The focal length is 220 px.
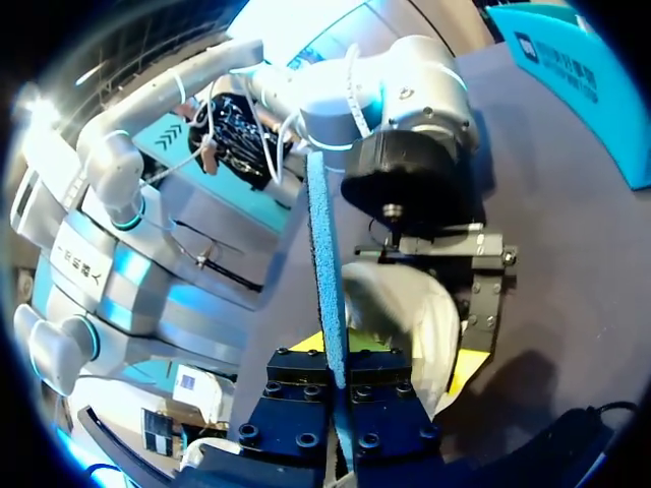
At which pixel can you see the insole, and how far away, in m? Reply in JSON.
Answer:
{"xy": [323, 263], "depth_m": 0.075}

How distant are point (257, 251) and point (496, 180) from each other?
7.883 ft

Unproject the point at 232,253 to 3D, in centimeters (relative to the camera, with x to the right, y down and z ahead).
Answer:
(-115.2, 3.6, 208.9)

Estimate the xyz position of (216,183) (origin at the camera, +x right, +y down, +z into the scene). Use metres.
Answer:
(-1.373, -0.740, 2.006)

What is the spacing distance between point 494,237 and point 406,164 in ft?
0.237

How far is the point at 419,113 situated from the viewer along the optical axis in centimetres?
13.8

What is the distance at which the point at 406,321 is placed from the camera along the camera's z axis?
0.104 metres

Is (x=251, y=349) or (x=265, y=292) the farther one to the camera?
(x=265, y=292)

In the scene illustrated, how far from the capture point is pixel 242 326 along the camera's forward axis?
0.663 metres

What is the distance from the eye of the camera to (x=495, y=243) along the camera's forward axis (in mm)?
104

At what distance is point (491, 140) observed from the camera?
202 mm

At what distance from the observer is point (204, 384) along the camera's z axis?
3.824 feet

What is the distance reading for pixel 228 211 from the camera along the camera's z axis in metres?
2.099

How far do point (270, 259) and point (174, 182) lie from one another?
4.729 ft

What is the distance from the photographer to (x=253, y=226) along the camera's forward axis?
2.309 metres

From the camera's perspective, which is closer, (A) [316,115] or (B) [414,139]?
(B) [414,139]

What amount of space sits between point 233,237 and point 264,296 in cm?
197.2

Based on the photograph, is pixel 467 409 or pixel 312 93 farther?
pixel 312 93
